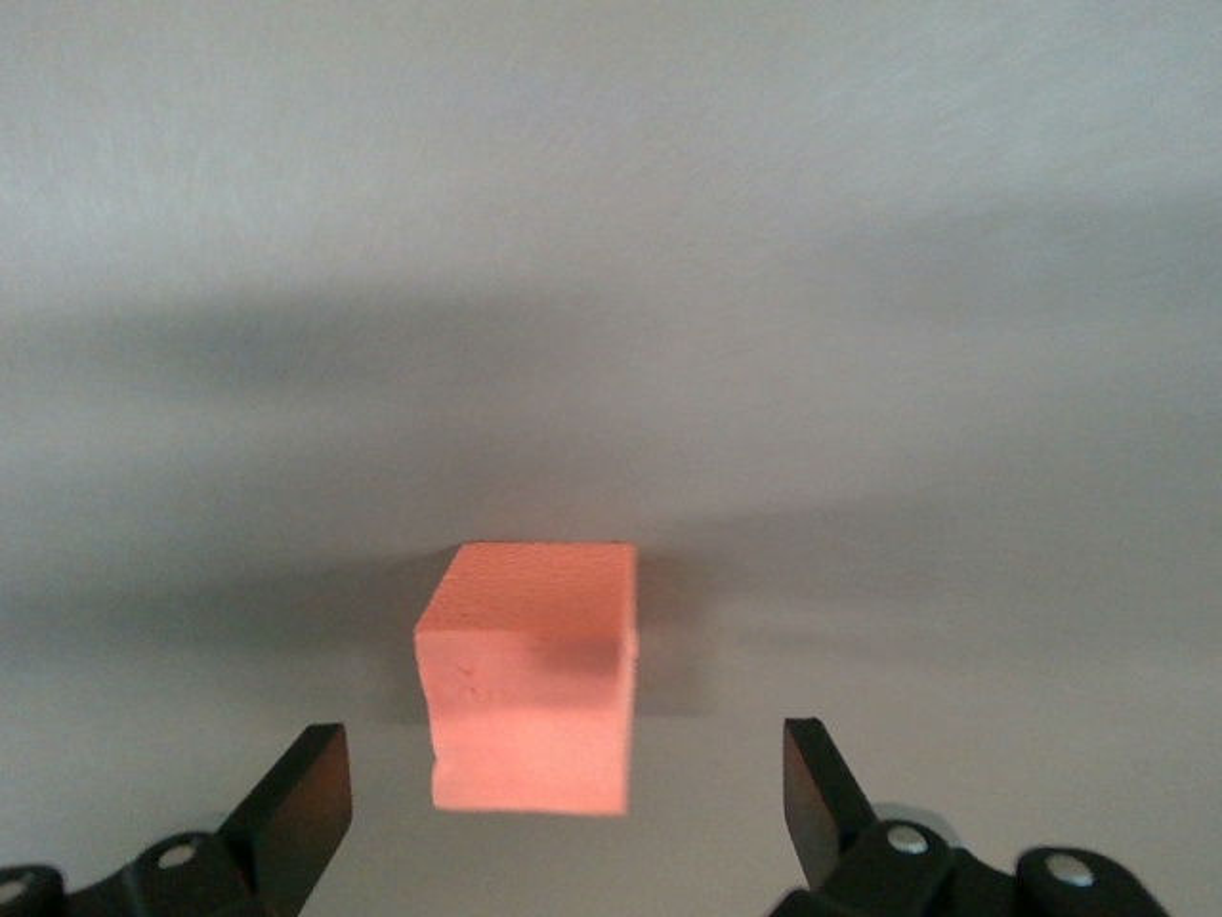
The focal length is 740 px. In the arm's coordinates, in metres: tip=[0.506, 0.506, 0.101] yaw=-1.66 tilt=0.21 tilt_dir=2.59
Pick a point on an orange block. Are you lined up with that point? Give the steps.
Orange block: pixel (527, 625)
Going straight down, the gripper lands at: (585, 646)
Offset right in the image ≈ -0.016 m
Offset up in the image ≈ 0.004 m
Image right, in the arm's axes = (cos(yaw), sin(yaw)) = (cos(-1.66), sin(-1.66)) = (-0.089, -0.996)
Image up, in the arm's axes = (-sin(yaw), cos(yaw)) = (0.996, -0.089)
Move = offset right * image right + offset up * image up = -0.016 * (-0.089, -0.996) + 0.004 * (0.996, -0.089) = (0.005, 0.016) m
Target = tip + move = (0.506, 0.506) + (0.005, 0.016) = (0.511, 0.522) m
Distance to move = sqrt(0.005^2 + 0.016^2) = 0.017 m
Lined up (within 0.02 m)? 0.017 < 0.02, so yes
